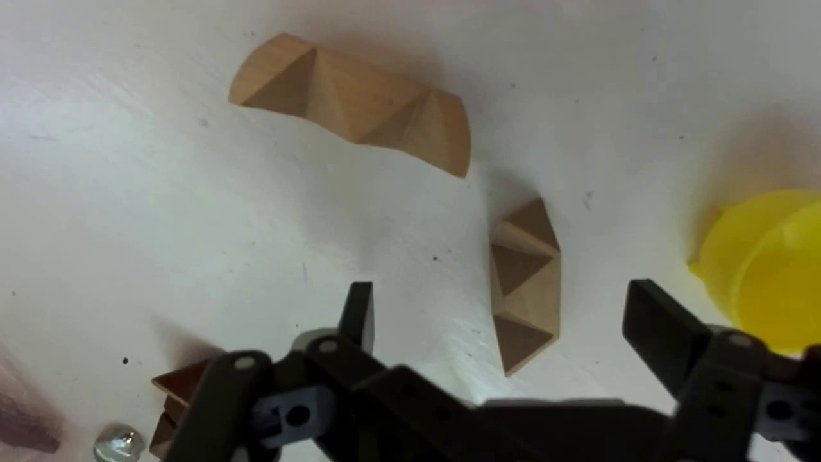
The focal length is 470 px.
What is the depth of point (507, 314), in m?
0.168
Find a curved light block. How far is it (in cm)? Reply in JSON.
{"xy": [358, 96], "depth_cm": 13.5}
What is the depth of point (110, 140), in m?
0.156
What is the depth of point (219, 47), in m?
0.148
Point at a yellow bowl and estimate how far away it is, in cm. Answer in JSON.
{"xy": [766, 269], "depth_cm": 18.4}
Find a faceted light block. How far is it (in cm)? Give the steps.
Position in the image: (532, 288)
Edge pixels: (524, 206), (527, 362)
Size in the image = √((527 − 524)² + (362 − 206)²) = 156 px
True size ≈ 5.6 cm
Distance = focal length × true size / size in the image = 470 × 5.6 / 156 = 16.9 cm
